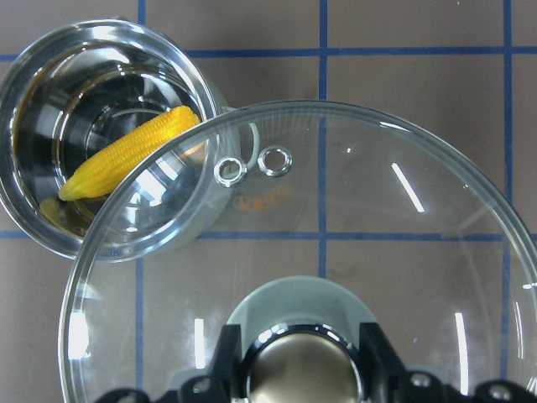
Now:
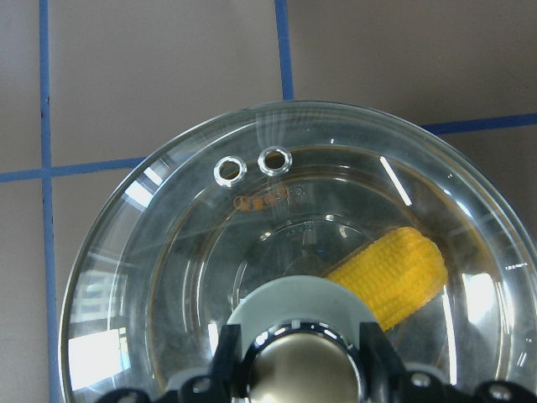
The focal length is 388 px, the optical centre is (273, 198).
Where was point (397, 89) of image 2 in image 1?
[213, 21]
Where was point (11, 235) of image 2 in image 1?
out of view
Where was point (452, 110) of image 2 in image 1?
[247, 40]
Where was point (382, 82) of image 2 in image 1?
[204, 16]
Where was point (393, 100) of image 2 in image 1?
[210, 29]
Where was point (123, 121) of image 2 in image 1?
[24, 25]
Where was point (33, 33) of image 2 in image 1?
out of view
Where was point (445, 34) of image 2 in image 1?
out of view
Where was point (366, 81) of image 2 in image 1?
[193, 14]
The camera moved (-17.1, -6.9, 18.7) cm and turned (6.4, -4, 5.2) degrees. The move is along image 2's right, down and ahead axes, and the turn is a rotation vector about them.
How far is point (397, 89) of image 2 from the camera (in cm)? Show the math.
Match in image 1: (213, 21)
Lens distortion: small
Without the rotation = (213, 21) rotated by (-6.4, 4, -5.2) degrees = (229, 77)
Shift in x = 229 - 397 = -168 px
Pixels from centre = 229 - 273 = -44 px
Depth = (focal length * move right - pixels from centre * move ahead) / shift = (388 * (-17.1) - (-44) * 18.7) / (-168) = (-6634.8 - (-822.8)) / (-168) = -5812 / (-168) = 34.6 cm
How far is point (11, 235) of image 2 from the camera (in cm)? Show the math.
Match in image 1: out of view, so can't triangulate
Depth ≈ 38.2 cm
